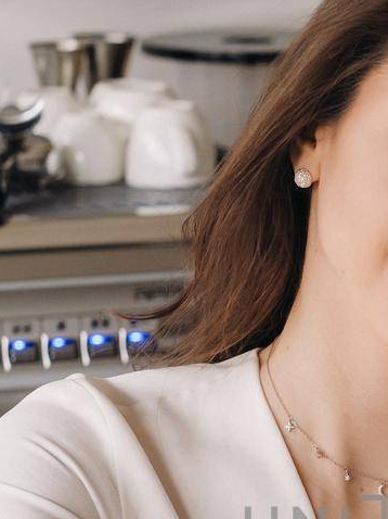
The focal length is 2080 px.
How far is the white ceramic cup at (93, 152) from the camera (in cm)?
229.9
